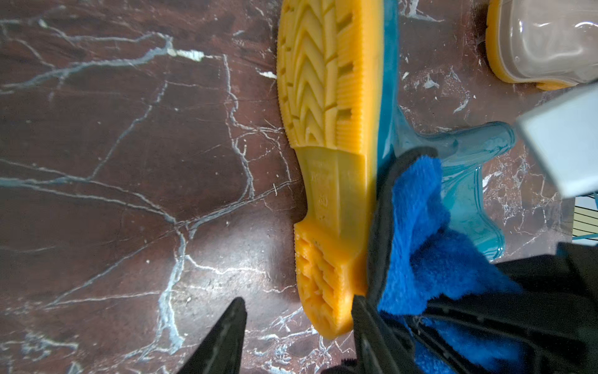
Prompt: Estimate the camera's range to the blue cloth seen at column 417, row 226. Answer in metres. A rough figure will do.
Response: Around 0.11 metres.

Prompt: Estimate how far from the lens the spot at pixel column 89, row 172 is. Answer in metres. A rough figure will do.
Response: Its depth is about 0.12 metres.

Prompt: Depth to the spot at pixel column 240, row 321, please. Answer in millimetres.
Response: Looks like 87 millimetres.

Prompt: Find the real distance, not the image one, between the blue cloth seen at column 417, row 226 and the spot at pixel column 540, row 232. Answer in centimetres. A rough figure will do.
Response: Roughly 46 centimetres in a straight line.

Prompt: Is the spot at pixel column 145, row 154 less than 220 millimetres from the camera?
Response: yes

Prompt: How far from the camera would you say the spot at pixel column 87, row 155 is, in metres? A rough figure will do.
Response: 0.12 metres from the camera.

